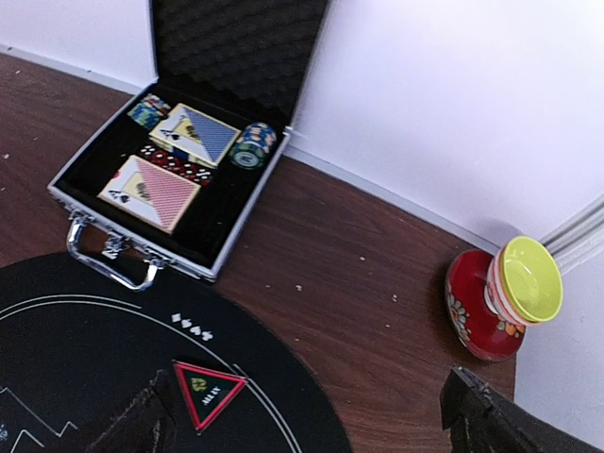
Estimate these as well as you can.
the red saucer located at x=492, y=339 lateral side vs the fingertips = right
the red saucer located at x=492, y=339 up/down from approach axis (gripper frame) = 191 mm down
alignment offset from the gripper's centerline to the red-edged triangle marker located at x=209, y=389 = 86 mm to the left / 141 mm down
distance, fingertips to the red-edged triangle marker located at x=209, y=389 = 195 mm
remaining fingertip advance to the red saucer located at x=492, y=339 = 199 mm
